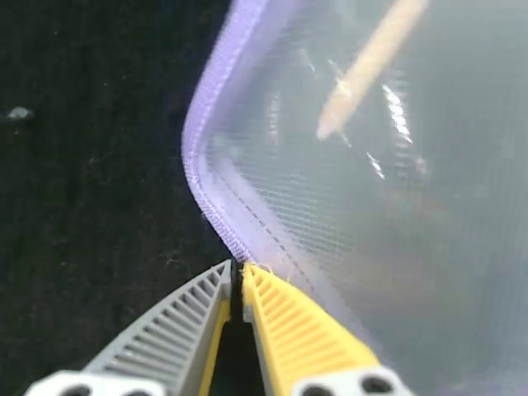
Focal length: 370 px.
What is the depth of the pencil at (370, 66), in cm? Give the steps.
True size ≈ 1.1 cm
Edges: (356, 57), (380, 74)
Apparent size = √((380 − 356)² + (74 − 57)²) = 29 px
Depth = focal length × true size ÷ apparent size = 370 × 1.1 ÷ 29 = 14.0 cm
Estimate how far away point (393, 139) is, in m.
0.143
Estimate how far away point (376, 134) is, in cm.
14.3
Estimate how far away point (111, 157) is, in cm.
13.6
